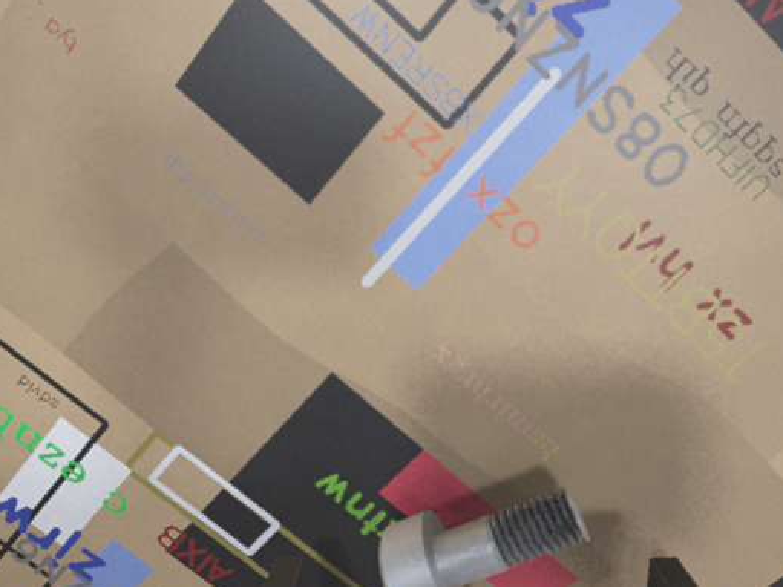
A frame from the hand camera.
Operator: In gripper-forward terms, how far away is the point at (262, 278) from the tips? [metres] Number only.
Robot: 0.019
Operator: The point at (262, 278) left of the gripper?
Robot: Yes.
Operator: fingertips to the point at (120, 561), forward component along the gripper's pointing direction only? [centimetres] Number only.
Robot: 2.3
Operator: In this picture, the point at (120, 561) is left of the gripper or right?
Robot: left
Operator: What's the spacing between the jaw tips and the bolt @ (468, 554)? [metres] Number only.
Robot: 0.006
